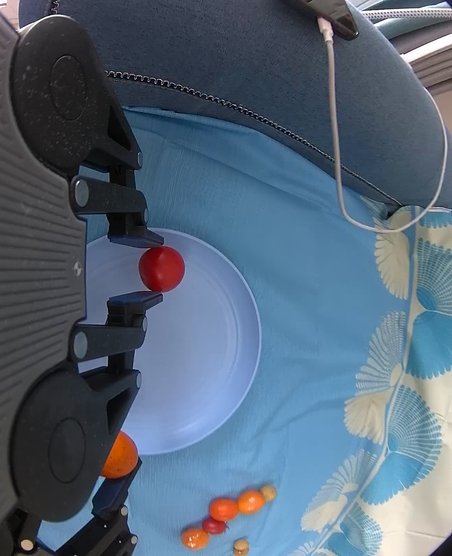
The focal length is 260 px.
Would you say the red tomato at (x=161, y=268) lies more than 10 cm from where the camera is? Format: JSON {"estimate": true}
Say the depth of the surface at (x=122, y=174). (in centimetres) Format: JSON {"estimate_cm": 9.0}
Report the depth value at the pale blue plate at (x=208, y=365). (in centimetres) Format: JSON {"estimate_cm": 22.7}
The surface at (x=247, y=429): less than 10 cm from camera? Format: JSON {"estimate": false}
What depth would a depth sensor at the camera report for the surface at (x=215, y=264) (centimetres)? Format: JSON {"estimate_cm": 21.7}
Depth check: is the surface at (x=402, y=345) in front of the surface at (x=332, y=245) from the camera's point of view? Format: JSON {"estimate": false}
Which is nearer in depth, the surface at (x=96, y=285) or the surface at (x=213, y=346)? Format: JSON {"estimate": "surface at (x=96, y=285)"}
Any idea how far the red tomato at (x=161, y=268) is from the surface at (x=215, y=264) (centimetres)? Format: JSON {"estimate_cm": 8.4}
